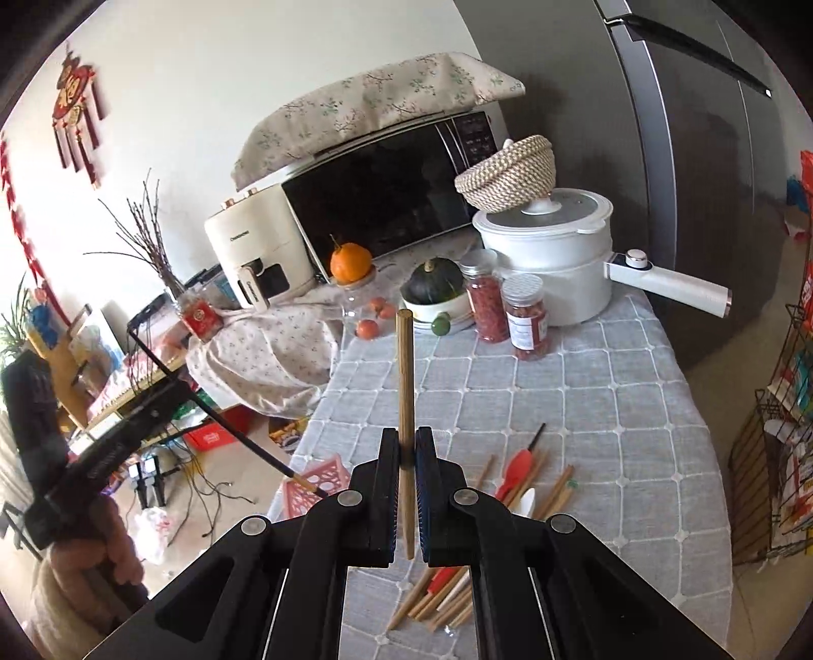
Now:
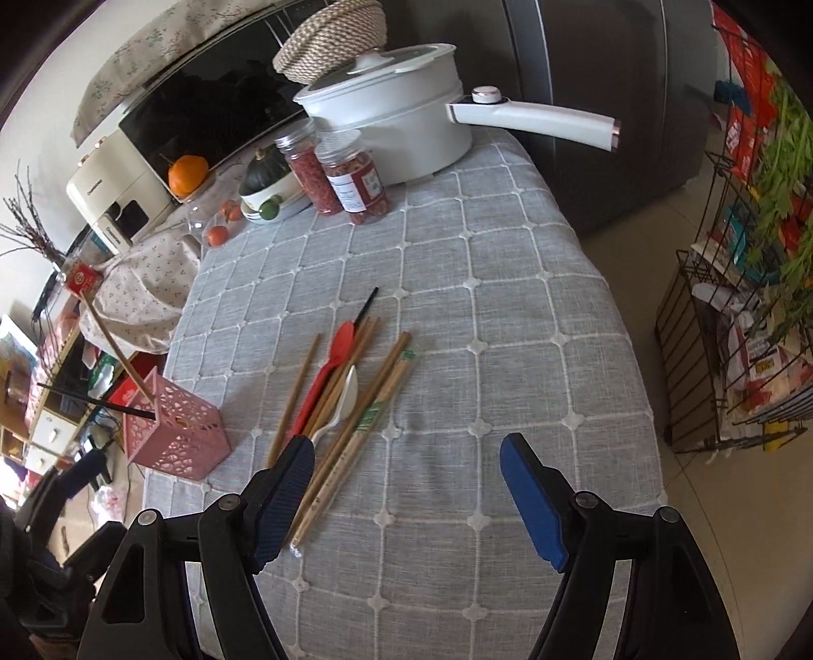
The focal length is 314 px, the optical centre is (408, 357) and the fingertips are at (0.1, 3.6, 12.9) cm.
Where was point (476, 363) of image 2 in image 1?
[621, 494]
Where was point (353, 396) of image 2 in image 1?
[529, 513]
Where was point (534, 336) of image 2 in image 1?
[661, 475]
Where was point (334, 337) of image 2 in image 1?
[509, 461]
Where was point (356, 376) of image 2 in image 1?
[533, 497]
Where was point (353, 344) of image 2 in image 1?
[529, 470]
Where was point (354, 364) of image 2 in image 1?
[531, 487]
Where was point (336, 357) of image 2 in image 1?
[514, 479]
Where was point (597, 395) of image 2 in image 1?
[698, 517]
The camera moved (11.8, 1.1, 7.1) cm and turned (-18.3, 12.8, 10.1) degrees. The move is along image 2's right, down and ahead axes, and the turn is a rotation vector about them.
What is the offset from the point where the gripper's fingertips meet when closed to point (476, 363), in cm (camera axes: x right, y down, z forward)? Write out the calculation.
In image 1: (621, 494)
Lens distortion: too large to triangulate
Depth ≈ 25.1 cm
Right of the camera = (x - centre x) · depth / focal length = (476 - 408) · 25.1 / 314 = 5.4 cm
Down from the camera = (y - centre y) · depth / focal length = (363 - 357) · 25.1 / 314 = 0.5 cm
Offset = (right, down, depth) - fingertips = (5.4, 0.5, 25.1) - (0.1, 3.6, 12.9) = (5.3, -3.1, 12.2) cm
Between the fingers? no
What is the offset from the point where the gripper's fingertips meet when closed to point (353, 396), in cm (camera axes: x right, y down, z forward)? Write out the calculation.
In image 1: (529, 513)
Lens distortion: too large to triangulate
Depth ≈ 26.1 cm
Right of the camera = (x - centre x) · depth / focal length = (353 - 408) · 26.1 / 314 = -4.6 cm
Down from the camera = (y - centre y) · depth / focal length = (396 - 357) · 26.1 / 314 = 3.2 cm
Offset = (right, down, depth) - fingertips = (-4.6, 3.2, 26.1) - (0.1, 3.6, 12.9) = (-4.7, -0.4, 13.2) cm
Between the fingers? no
